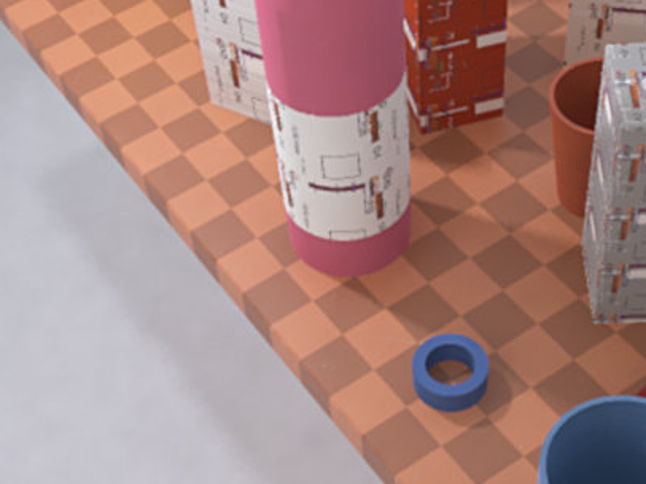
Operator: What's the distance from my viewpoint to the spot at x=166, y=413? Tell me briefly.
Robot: Its depth is about 176.3 centimetres.
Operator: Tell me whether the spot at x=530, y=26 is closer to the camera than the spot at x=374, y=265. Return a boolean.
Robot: false
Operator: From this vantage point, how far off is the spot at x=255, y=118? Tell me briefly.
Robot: That's 99.7 centimetres.
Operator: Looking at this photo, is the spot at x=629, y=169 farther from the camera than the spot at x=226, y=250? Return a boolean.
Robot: false
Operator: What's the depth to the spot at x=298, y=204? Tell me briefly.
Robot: About 85.2 centimetres.
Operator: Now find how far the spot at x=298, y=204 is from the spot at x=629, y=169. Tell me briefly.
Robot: Close to 22.5 centimetres.
